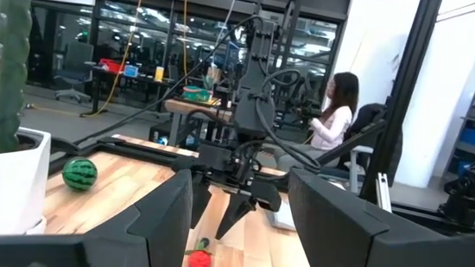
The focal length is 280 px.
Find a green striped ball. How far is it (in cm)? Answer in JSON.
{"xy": [80, 172], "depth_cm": 51.8}
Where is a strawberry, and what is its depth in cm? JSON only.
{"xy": [199, 259], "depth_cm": 37.6}
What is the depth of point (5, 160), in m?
0.295
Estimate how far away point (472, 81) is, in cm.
351.0
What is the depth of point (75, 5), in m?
4.678
